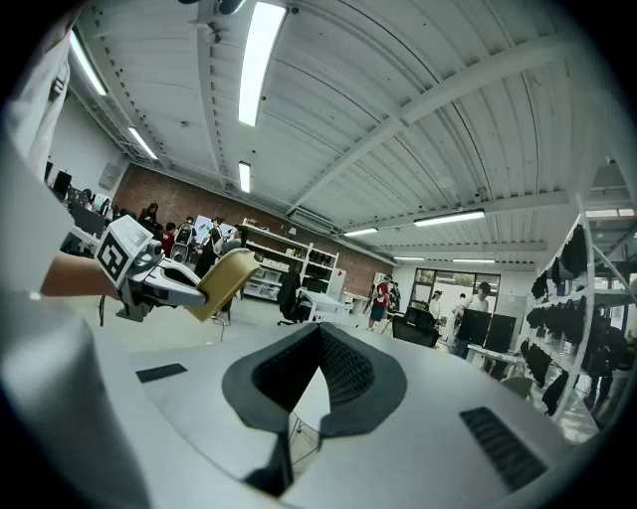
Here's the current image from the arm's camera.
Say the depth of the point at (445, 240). approximately 3416 millimeters
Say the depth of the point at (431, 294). approximately 4522 millimeters
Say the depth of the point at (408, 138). approximately 1377 millimeters
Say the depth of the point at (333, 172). approximately 2155 millimeters
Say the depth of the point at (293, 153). approximately 2272 millimeters
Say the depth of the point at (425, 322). approximately 1214 millimeters
